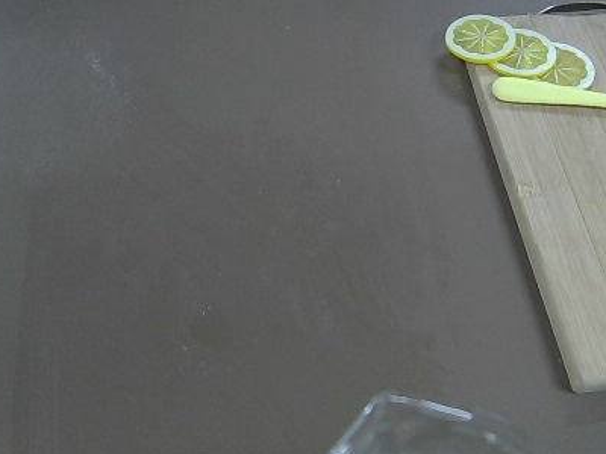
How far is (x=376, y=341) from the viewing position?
0.449m

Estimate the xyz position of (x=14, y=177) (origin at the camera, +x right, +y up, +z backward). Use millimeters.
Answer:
(-205, 36, -520)

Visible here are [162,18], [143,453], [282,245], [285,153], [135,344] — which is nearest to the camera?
[143,453]

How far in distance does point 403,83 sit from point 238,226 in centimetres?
18.8

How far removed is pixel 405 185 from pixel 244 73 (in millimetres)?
168

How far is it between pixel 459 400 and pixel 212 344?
15.7 centimetres

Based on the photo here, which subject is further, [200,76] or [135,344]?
[200,76]

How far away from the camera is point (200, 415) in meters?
0.427

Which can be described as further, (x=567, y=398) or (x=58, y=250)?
(x=58, y=250)

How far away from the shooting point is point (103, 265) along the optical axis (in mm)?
482

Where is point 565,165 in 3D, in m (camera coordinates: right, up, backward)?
(0.194, 0.045, -0.502)

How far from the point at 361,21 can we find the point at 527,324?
12.12 inches

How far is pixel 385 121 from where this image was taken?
0.549 metres

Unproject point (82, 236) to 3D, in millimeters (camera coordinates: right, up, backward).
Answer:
(-149, -6, -493)

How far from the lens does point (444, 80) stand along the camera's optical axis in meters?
0.572

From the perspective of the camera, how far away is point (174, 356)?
17.59 inches

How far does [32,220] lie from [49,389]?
12.5cm

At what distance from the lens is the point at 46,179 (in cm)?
51.9

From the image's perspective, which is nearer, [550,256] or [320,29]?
[550,256]

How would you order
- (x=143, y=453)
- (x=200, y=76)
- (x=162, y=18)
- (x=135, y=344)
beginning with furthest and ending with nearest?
(x=162, y=18) → (x=200, y=76) → (x=135, y=344) → (x=143, y=453)

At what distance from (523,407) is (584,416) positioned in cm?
3.7

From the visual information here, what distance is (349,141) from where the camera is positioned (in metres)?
0.537

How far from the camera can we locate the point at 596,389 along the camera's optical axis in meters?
0.424
